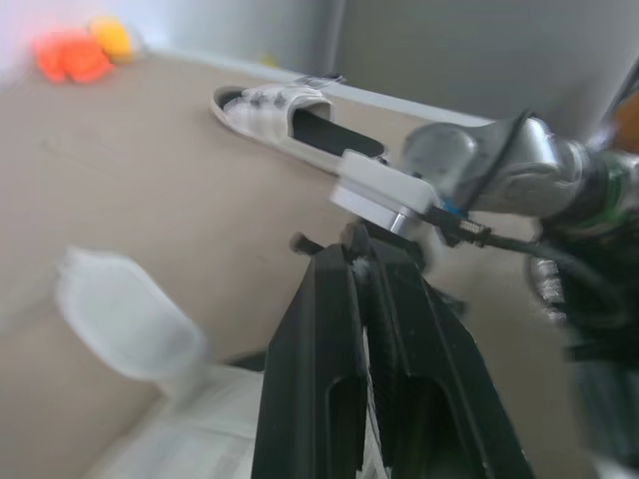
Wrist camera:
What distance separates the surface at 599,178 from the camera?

26.9 cm

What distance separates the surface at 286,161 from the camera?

49.1 cm

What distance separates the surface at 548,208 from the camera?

28.3 cm

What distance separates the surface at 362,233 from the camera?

9.3 cm

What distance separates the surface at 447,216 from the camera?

19.4 cm

